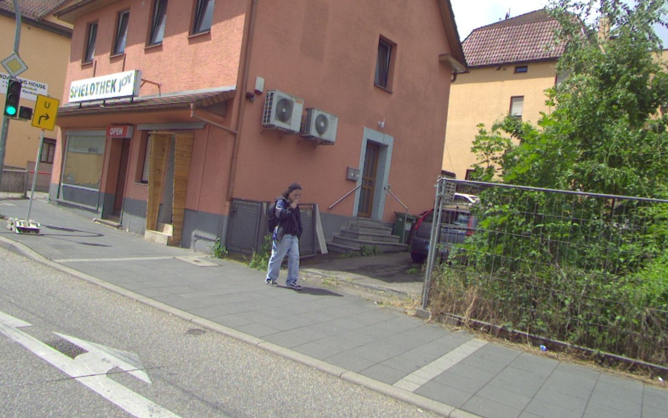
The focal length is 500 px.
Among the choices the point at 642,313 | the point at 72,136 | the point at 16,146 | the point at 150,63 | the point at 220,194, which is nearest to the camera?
the point at 642,313

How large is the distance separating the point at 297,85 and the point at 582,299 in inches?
304

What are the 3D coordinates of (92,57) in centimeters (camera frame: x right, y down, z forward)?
(-784, -475, 1594)

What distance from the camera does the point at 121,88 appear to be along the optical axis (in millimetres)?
12145

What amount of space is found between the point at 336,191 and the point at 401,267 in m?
2.64

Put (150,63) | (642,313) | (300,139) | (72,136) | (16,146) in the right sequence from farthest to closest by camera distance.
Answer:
(16,146), (72,136), (150,63), (300,139), (642,313)

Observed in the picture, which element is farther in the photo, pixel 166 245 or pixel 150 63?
pixel 150 63

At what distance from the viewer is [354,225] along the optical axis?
13.6 m

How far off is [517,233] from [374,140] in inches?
294

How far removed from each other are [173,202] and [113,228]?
2340 millimetres

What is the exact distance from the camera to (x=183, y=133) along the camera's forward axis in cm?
1135

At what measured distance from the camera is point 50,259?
784 centimetres

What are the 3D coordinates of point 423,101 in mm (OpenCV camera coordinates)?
(2783, -3243, 15926)

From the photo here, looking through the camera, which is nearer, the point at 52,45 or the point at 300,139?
the point at 300,139

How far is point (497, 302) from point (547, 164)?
2.13 m

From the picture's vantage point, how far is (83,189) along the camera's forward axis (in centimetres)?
1521

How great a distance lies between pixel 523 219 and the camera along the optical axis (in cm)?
714

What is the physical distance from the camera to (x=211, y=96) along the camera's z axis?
1003 centimetres

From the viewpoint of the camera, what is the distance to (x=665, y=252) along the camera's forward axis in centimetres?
717

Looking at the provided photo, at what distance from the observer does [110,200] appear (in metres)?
14.2

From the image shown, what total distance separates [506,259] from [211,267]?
4996 millimetres

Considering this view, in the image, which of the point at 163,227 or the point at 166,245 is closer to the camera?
the point at 166,245

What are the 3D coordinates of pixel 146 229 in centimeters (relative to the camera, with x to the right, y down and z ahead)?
(-470, 49, 1241)
